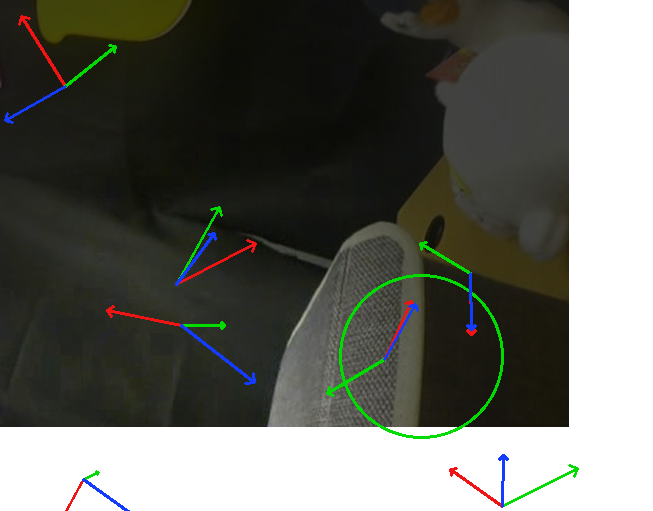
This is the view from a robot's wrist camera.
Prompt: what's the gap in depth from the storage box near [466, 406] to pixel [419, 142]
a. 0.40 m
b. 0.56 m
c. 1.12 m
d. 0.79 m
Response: b.

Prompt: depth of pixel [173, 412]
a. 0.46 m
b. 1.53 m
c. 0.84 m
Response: c.

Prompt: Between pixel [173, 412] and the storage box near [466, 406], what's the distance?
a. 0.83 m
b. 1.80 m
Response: a.

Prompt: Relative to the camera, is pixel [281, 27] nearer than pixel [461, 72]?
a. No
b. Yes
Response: a.

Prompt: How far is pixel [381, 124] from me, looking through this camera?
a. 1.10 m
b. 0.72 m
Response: b.

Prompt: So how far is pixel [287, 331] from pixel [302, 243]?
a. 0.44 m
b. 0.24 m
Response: b.

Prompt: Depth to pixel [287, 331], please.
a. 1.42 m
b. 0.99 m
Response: b.

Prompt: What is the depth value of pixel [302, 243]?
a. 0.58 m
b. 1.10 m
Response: b.

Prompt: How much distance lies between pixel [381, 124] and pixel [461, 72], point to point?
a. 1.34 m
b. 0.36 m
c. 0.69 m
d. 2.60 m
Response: b.

